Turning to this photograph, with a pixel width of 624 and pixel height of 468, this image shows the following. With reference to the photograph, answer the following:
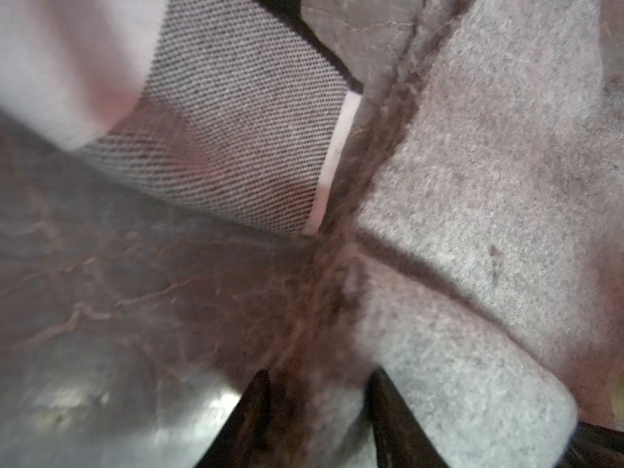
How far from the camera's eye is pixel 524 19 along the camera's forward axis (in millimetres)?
149

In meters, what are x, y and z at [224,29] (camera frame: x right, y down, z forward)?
(-0.031, -0.067, 0.093)

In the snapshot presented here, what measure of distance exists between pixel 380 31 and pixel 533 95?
101 mm

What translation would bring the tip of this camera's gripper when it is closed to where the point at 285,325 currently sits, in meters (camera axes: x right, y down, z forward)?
(-0.015, -0.011, 0.025)

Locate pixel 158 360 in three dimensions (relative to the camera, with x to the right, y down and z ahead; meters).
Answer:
(-0.058, 0.045, 0.102)

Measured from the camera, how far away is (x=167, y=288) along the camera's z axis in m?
0.102

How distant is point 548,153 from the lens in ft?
0.517

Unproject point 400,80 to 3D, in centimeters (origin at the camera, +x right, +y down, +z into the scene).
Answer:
(4.6, -7.4, 13.4)

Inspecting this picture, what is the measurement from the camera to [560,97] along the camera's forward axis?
16.4 centimetres

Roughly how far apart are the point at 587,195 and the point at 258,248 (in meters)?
0.222

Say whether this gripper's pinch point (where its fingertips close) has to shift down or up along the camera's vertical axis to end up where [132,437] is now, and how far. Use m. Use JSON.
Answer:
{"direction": "down", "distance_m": 0.021}

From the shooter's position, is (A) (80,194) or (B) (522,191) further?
(B) (522,191)

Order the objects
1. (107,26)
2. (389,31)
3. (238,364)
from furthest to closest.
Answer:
(389,31)
(238,364)
(107,26)

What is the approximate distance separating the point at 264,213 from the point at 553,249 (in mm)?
177

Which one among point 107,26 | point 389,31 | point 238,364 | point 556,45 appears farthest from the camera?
point 556,45

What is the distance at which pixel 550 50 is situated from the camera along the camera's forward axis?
0.159m

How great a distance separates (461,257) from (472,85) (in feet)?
0.284

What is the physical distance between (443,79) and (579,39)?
131mm

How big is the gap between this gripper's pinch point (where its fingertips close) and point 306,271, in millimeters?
44

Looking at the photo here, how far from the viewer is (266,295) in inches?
4.62

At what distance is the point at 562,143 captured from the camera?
16.4 centimetres

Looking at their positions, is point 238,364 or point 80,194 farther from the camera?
point 238,364

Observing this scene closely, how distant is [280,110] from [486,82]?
11.6cm

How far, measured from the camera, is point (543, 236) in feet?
0.502

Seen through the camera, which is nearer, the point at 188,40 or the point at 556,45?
the point at 188,40

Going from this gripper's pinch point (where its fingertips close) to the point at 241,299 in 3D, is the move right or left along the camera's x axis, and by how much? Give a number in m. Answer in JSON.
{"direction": "left", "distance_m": 0.033}

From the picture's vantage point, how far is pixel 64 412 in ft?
0.300
